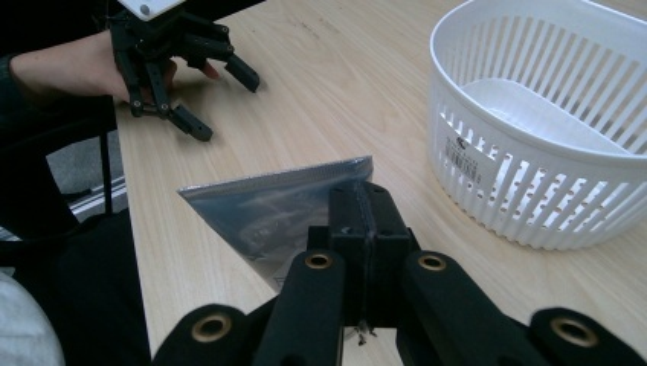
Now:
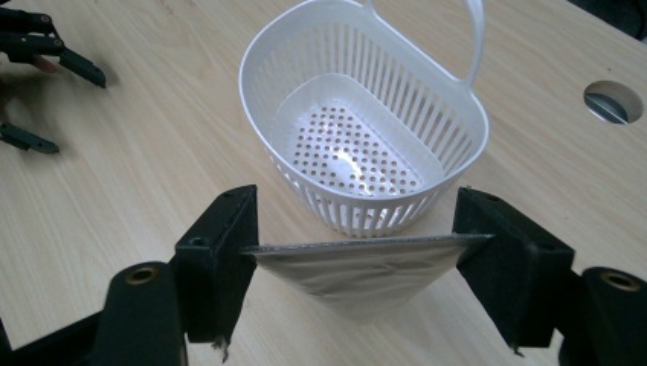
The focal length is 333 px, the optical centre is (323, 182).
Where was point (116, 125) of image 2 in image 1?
[262, 122]
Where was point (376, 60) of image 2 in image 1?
[562, 53]
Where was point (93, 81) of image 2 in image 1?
[247, 85]
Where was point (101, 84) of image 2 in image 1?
[253, 89]
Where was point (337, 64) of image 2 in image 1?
[503, 68]
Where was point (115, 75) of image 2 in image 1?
[264, 83]
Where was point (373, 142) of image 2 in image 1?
hidden
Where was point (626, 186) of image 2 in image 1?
out of view
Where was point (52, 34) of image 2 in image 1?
[226, 42]
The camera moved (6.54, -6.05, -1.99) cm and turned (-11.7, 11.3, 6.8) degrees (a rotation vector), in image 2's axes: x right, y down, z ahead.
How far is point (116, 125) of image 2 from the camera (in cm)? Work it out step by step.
Same point in image 1: (262, 122)
Lens distortion: small
Without the rotation = (262, 122) rotated by (11.7, -11.3, -6.8) degrees = (172, 55)
Shift in y = 55 - 125 = -70 px
Pixels from centre = 55 - 182 = -127 px
Depth = (focal length * move down - pixels from centre * move ahead) / shift = (333 * (-6.05) - (-127) * (-1.99)) / (-70) = (-2014.65 - 252.73) / (-70) = -2267.38 / (-70) = 32.4 cm
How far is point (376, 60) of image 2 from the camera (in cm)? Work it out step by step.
Same point in image 1: (562, 53)
Lens distortion: small
Without the rotation = (562, 53) rotated by (11.7, -11.3, -6.8) degrees = (473, -37)
Shift in x = 473 - 376 = 97 px
Pixels from centre = 473 - 323 = 150 px
Depth = (focal length * move right - pixels from centre * move ahead) / shift = (333 * 6.54 - 150 * (-1.99)) / 97 = (2177.82 - (-298.5)) / 97 = 2476.32 / 97 = 25.5 cm
